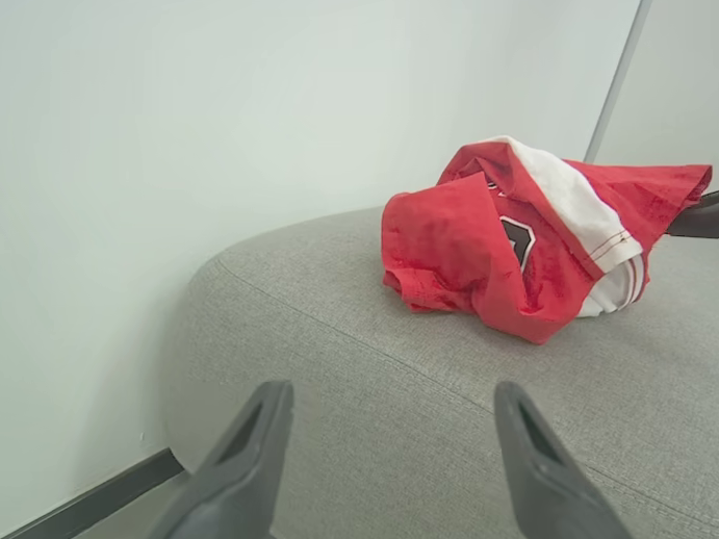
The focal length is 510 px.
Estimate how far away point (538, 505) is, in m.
0.097
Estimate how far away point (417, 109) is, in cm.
71.9
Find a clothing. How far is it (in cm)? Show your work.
Pixel: (516, 246)
Edge pixels: (525, 338), (552, 155)
Size in pixels = √((552 - 525)² + (338 - 155)²) = 185 px
Real size ≈ 13.6 cm
Distance from the camera = focal length · real size / size in pixels = 510 · 13.6 / 185 = 37.5 cm
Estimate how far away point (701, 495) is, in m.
0.310
